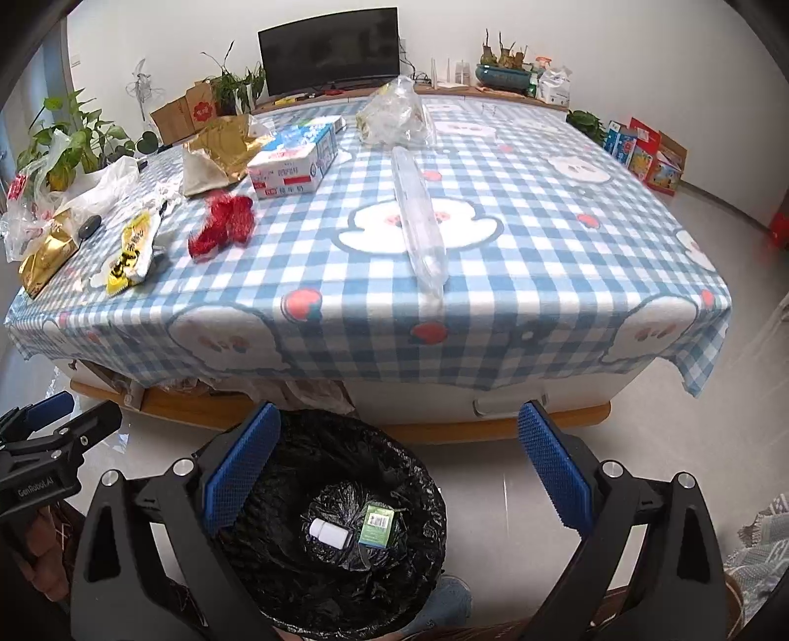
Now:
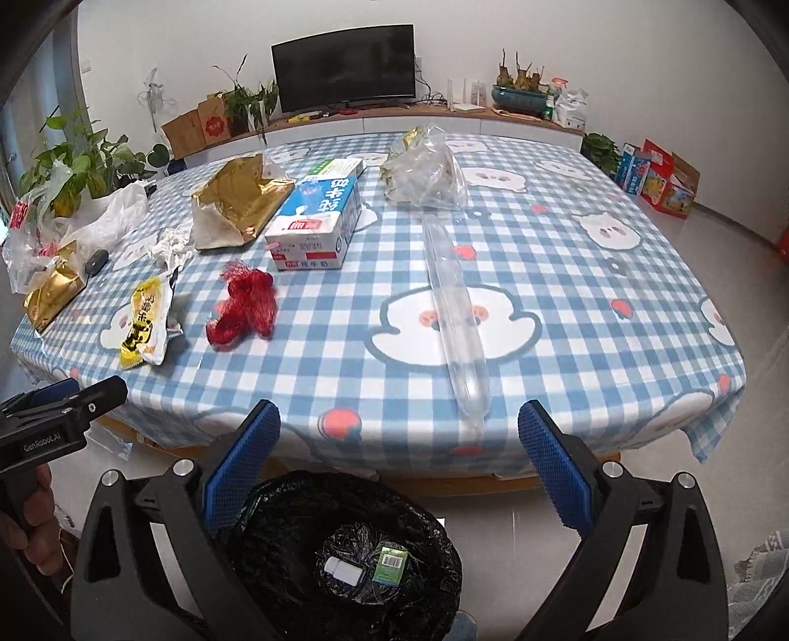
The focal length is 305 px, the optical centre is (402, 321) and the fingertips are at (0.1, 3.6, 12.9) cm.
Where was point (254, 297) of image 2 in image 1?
[235, 214]
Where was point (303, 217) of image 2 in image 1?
[282, 150]
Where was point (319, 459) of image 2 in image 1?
[286, 361]
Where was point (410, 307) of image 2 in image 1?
[375, 213]
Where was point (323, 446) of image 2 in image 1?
[286, 334]
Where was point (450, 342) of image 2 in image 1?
[411, 235]
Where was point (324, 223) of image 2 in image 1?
[300, 151]
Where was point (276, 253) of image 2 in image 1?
[257, 181]
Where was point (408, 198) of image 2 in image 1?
[380, 138]
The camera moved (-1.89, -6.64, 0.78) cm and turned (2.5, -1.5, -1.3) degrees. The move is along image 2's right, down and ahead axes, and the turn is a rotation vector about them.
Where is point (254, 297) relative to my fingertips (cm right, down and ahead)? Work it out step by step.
Same point in image 1: (235, 214)
Lens distortion: too large to triangulate
Estimated depth ≈ 21.5 cm
Right of the camera ≈ -11.4 cm
Down from the camera ≈ -1.9 cm
Offset = (right, down, depth) − fingertips = (-11.4, -1.9, 21.5) − (0.1, 3.6, 12.9) = (-11.5, -5.5, 8.6) cm
Is that point where the fingertips would close? no
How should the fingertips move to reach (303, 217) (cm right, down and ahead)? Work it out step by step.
Same point in image 1: (282, 150)
Lens distortion: too large to triangulate
Estimated depth ≈ 25.0 cm
Right of the camera ≈ -8.8 cm
Down from the camera ≈ -9.2 cm
Offset = (right, down, depth) − fingertips = (-8.8, -9.2, 25.0) − (0.1, 3.6, 12.9) = (-8.9, -12.8, 12.1) cm
Is that point where the fingertips would close? no
